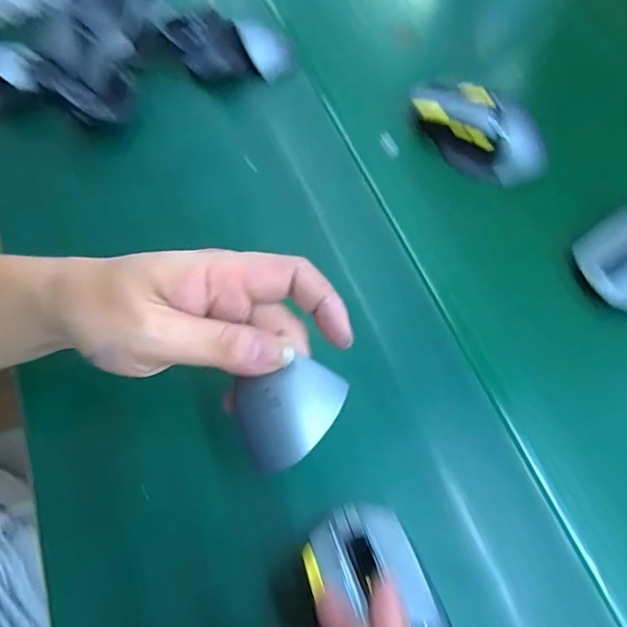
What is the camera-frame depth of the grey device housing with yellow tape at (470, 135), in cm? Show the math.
Opposite edges: (410, 98), (546, 166)
Actual size parallel to the image plane ~ 12.9 cm
Size in the image = sqrt((546 - 410)**2 + (166 - 98)**2) = 152 px
Focal length ~ 500 px
Distance = focal length * actual size / size in the image = 500 * 12.9 / 152 = 42.4 cm
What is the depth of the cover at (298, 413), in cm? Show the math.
Opposite edges: (239, 425), (349, 386)
Actual size parallel to the image plane ~ 5.4 cm
Size in the image = sqrt((349 - 239)**2 + (425 - 386)**2) = 117 px
Distance = focal length * actual size / size in the image = 500 * 5.4 / 117 = 23.1 cm
